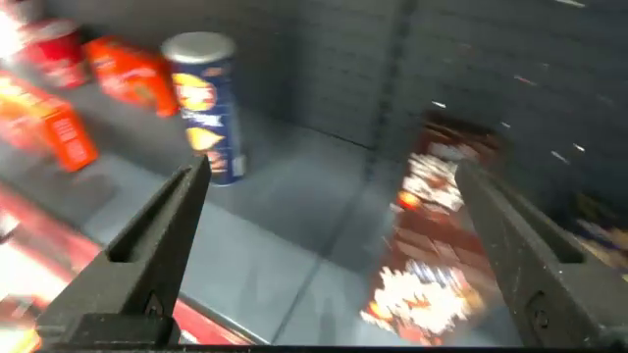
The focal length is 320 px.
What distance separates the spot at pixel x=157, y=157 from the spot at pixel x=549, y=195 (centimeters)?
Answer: 57.4 cm
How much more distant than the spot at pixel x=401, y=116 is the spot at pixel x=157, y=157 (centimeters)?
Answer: 9.3 cm
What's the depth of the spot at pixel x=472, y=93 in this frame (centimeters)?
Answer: 37.5 cm
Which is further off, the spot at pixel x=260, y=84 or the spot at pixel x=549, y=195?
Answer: the spot at pixel x=260, y=84
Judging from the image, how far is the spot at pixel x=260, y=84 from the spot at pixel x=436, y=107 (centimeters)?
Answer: 26.4 cm
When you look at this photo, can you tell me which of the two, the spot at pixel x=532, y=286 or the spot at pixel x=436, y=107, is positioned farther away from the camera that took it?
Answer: the spot at pixel x=436, y=107
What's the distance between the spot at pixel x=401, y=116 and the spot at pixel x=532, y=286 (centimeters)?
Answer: 37.4 cm
